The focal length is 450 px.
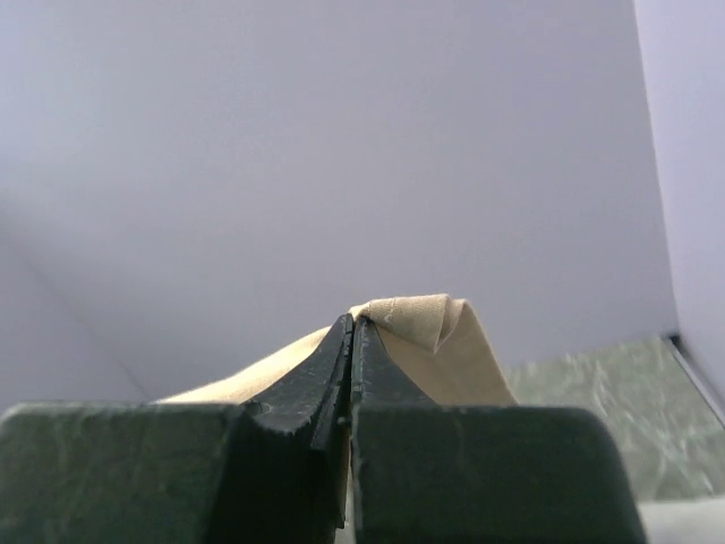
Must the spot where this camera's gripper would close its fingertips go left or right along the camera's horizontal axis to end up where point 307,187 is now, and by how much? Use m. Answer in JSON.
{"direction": "left", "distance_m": 0.107}

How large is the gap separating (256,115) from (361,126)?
176 mm

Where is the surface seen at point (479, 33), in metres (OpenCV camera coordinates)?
(0.153, -0.336, 0.628)

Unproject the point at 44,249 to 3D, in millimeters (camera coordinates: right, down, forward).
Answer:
(-691, -42, 930)

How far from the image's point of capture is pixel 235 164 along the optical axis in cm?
77.8

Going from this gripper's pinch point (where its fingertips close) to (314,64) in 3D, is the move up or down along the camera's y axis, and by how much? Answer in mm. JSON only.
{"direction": "up", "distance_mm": 333}

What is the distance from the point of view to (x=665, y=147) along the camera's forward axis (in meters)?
0.635

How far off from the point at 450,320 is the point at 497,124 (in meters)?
0.602

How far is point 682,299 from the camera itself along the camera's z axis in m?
0.758

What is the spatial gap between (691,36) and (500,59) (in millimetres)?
232

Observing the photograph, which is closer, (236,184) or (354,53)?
(354,53)

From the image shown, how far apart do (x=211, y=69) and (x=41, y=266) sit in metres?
0.612

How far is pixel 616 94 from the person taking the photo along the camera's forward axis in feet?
2.111

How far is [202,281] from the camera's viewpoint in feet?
3.003

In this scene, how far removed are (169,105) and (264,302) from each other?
402 millimetres

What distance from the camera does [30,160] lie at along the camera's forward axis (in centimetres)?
82.9

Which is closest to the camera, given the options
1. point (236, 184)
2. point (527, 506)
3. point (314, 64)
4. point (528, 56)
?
point (527, 506)

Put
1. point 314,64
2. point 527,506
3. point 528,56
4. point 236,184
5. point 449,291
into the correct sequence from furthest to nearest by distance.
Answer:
point 449,291 > point 236,184 > point 314,64 > point 528,56 > point 527,506

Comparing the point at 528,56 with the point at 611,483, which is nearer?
the point at 611,483

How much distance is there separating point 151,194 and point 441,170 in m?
0.537

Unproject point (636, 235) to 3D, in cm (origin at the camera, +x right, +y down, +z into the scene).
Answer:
(44.4, -5.8, 74.3)

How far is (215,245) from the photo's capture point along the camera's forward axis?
86.7cm

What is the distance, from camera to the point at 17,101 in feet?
2.539

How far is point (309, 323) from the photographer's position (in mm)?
932

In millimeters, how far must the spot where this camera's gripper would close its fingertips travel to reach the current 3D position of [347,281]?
720

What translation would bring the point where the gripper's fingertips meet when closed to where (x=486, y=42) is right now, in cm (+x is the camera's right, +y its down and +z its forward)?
(16.9, -34.4, 48.4)

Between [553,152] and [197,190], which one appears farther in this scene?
[197,190]
